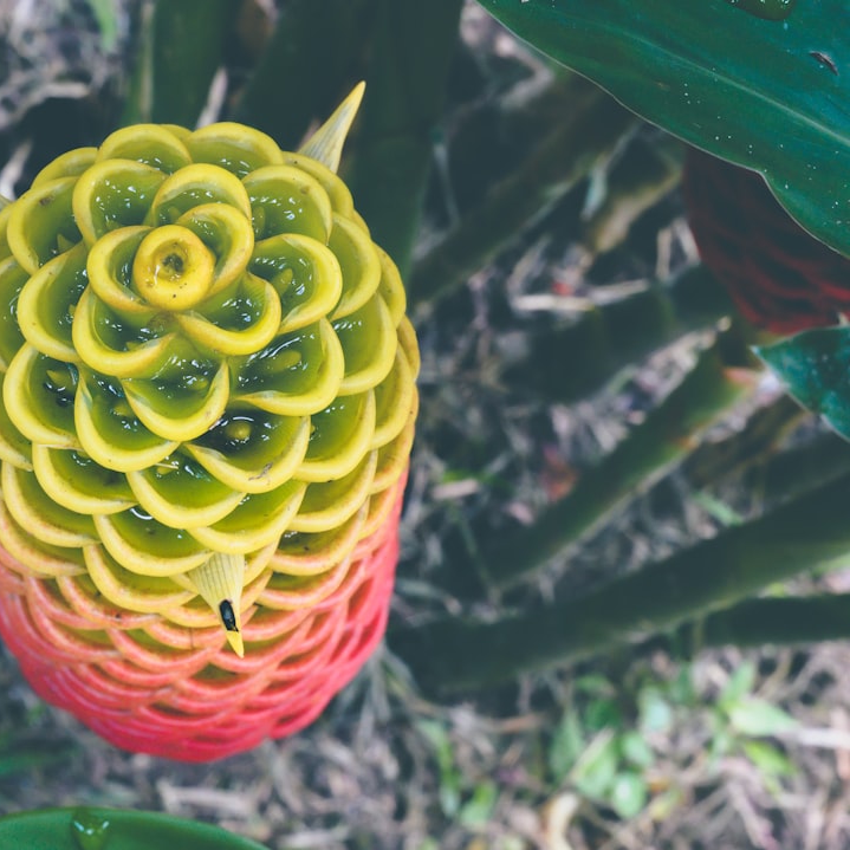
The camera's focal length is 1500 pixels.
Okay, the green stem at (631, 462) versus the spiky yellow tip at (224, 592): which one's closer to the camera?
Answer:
spiky yellow tip
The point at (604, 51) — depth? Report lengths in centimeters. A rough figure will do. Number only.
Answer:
24
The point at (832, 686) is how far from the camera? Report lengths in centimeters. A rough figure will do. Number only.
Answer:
49
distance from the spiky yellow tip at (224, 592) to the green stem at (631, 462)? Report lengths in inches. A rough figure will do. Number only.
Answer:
7
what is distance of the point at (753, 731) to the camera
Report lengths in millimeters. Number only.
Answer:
470
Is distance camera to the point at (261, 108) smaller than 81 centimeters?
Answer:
Yep.
